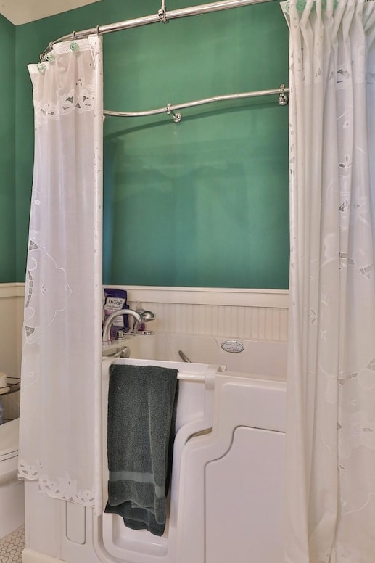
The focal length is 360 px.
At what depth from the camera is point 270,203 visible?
1.93 meters

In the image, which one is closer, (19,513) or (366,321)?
(366,321)

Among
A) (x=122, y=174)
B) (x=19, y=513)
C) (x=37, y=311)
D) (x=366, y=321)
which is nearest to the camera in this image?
(x=366, y=321)

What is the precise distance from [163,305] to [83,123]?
113 cm

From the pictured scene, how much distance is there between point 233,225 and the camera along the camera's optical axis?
79.0 inches

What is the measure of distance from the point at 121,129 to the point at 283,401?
1.80 meters

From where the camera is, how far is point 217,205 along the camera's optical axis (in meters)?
2.02

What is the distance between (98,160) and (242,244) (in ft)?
3.09

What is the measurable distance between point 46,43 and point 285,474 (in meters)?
2.74

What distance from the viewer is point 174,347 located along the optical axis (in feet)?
6.95

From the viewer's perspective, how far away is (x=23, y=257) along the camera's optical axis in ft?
7.99

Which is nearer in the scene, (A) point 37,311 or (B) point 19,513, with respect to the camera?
(A) point 37,311

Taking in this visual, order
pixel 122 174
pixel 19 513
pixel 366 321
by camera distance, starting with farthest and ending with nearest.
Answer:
1. pixel 122 174
2. pixel 19 513
3. pixel 366 321

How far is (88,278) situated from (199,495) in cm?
87

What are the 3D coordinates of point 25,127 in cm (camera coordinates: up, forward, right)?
(104, 237, -110)

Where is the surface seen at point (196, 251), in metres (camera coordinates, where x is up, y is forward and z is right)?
(0.18, 2.09, 0.05)

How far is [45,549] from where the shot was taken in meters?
1.59

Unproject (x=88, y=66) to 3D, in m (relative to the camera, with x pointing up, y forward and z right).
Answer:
(0.84, 1.36, -0.39)

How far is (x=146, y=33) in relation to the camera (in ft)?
6.82

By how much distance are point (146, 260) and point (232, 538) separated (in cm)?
140

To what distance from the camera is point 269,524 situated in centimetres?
126

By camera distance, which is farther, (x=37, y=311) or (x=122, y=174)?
(x=122, y=174)

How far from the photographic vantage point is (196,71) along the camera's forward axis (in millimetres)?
2010
